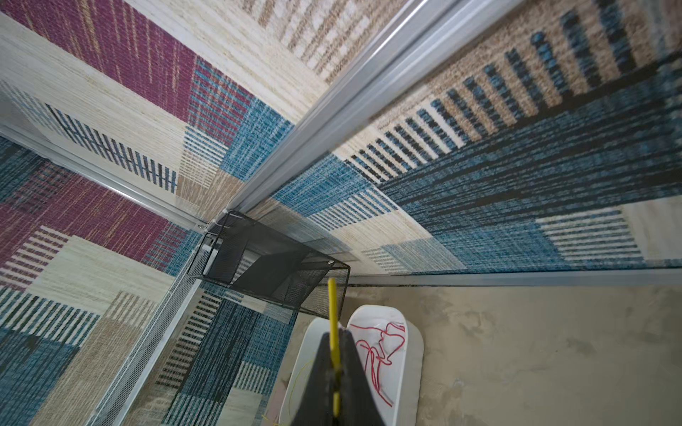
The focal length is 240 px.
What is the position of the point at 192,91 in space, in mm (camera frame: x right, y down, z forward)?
(-173, -134, 287)

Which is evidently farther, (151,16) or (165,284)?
(165,284)

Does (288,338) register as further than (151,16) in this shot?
Yes

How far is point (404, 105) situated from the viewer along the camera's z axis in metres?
0.228

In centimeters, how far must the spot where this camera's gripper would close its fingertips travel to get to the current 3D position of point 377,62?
14.3

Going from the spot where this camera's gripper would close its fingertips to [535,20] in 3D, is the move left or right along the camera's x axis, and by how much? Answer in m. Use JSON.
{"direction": "right", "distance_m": 0.127}

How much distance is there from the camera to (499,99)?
198 millimetres

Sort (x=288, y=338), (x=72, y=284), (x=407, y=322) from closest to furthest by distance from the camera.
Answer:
(x=407, y=322) → (x=72, y=284) → (x=288, y=338)

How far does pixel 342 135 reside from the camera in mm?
203

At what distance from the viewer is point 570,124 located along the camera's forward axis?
19.7cm

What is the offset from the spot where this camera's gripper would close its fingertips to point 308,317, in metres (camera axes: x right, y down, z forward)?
(-0.091, 0.275, 0.686)

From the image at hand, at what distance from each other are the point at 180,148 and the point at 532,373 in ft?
1.996

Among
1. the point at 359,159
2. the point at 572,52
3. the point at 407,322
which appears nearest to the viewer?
the point at 572,52

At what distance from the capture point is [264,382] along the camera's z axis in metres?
0.807

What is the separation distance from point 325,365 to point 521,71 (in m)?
0.224

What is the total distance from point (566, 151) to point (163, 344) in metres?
0.865

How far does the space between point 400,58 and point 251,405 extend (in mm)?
976

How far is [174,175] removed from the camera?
1.711 ft

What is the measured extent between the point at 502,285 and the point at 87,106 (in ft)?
2.355

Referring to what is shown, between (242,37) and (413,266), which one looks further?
(413,266)

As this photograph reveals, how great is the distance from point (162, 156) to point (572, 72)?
1.884 ft

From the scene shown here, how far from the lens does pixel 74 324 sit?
23.28 inches

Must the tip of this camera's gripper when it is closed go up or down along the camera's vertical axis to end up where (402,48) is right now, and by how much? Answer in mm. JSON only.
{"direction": "up", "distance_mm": 134}

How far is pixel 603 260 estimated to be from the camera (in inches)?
12.24

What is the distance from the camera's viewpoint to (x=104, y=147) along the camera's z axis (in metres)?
0.498

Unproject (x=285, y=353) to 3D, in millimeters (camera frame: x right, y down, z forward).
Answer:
(-170, 439, 787)

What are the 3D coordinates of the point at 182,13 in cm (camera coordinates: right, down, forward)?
(-13.6, -16.1, 21.0)
